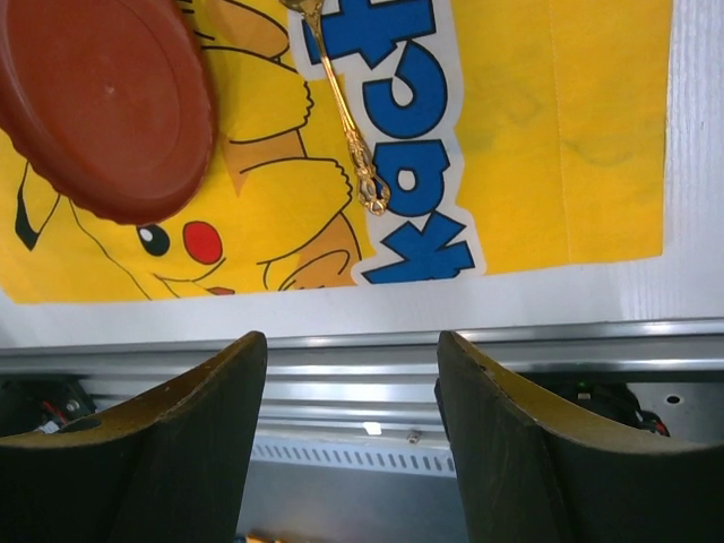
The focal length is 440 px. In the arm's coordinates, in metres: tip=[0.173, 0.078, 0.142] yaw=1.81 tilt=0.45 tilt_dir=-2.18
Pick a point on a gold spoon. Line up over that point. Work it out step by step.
Gold spoon: pixel (376, 203)
Spot straight below the gripper: (423, 199)
Error right in the image ~ -0.027 m
Error up in the image ~ -0.006 m
Image right, in the arm's axes = (cos(yaw), sin(yaw)) = (cos(1.81), sin(1.81)) = (-0.237, 0.972)
Image up, in the arm's axes = (-sin(yaw), cos(yaw)) = (-0.972, -0.237)
Move = error right * image right + error up * image up = -0.027 * (-0.237, 0.972) + (-0.006) * (-0.972, -0.237) = (0.012, -0.025) m
Target = tip + move = (0.173, 0.078) + (0.012, -0.025) = (0.185, 0.053) m
Length of the move = sqrt(0.012**2 + (-0.025)**2) = 0.028 m
Lined up to begin with (within 0.02 m)? 0.028 >= 0.02, so no
